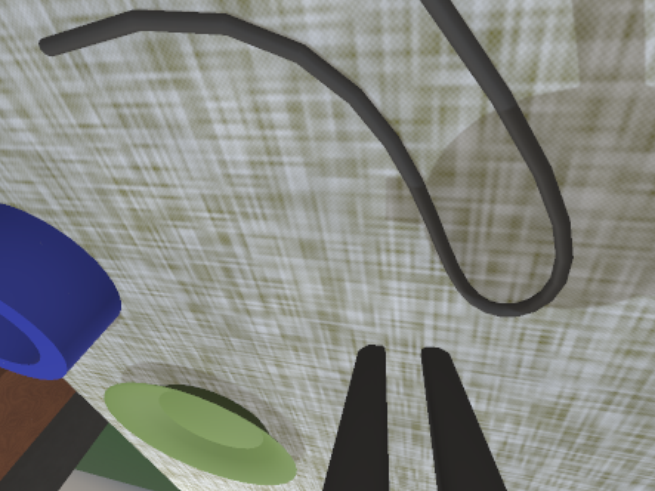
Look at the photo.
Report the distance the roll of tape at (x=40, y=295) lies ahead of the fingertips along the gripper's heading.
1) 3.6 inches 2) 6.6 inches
1) 3.6 inches
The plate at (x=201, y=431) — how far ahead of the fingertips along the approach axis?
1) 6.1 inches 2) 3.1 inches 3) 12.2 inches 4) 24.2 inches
1) 6.1 inches
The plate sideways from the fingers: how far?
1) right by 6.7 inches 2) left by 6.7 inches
2) left by 6.7 inches
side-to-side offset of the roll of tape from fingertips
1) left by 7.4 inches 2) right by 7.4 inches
1) left by 7.4 inches
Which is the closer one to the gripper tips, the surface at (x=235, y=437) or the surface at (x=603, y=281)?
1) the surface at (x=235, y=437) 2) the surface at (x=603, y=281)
2) the surface at (x=603, y=281)
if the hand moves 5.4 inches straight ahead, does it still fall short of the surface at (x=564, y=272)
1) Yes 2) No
2) No
